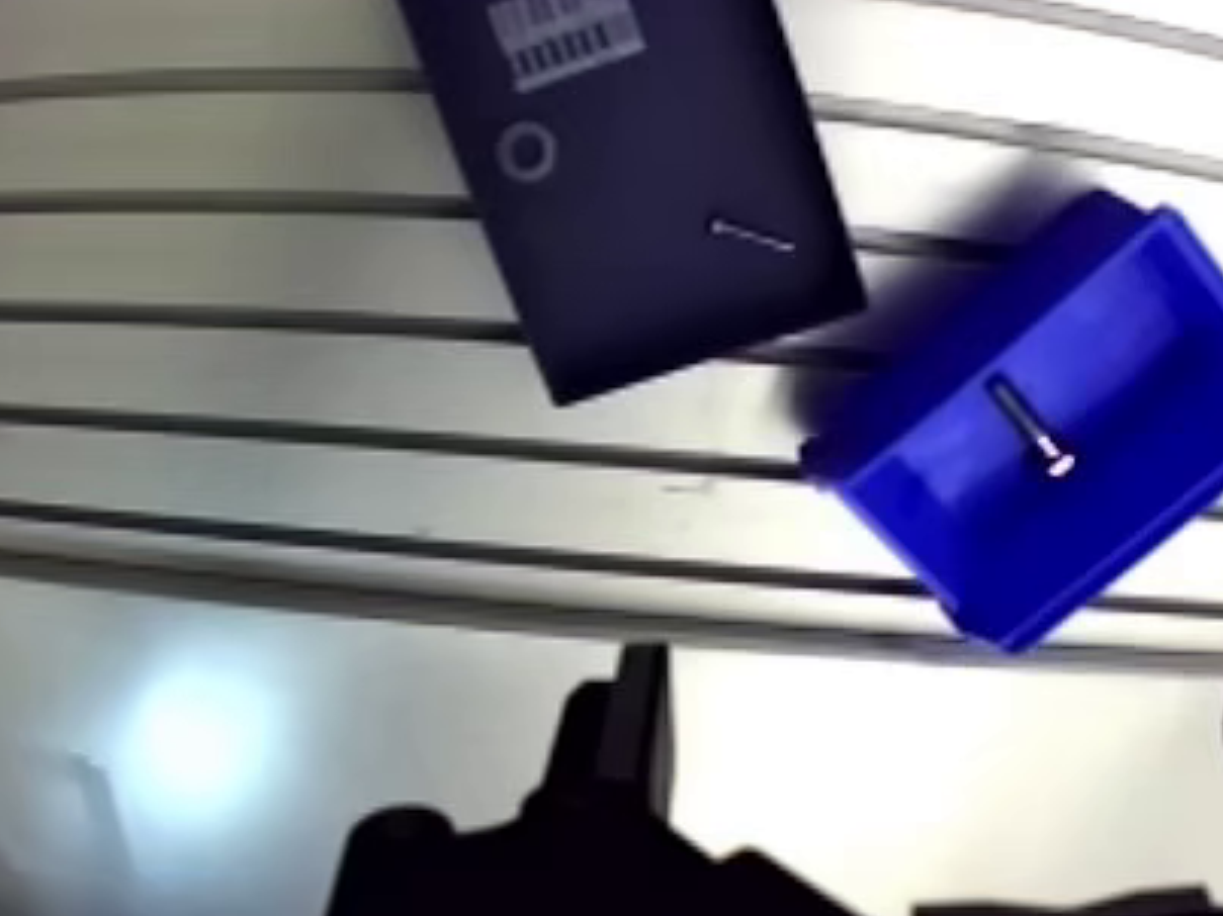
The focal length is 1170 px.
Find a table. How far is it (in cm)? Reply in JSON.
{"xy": [232, 556], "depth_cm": 49.9}
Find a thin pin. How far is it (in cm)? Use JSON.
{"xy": [751, 235], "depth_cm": 42.9}
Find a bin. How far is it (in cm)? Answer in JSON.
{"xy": [930, 526], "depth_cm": 47.8}
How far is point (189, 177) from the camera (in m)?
0.420
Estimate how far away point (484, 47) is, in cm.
39.9
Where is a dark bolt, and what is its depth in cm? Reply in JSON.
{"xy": [1033, 435], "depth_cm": 46.6}
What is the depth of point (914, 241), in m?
0.450
